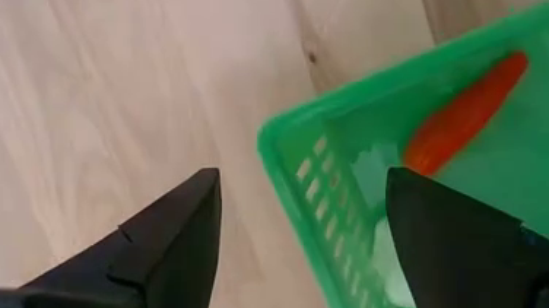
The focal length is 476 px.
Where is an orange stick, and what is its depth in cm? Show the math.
Location: (464, 114)
Edge pixels: (454, 98), (481, 129)
Size in the image = sqrt((481 - 454)**2 + (129 - 98)**2) = 41 px
Actual size ~ 1.5 cm
Distance = focal length * actual size / size in the image = 476 * 1.5 / 41 = 17.4 cm
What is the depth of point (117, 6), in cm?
19.2
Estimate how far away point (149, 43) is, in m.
0.19
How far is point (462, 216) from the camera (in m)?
0.08
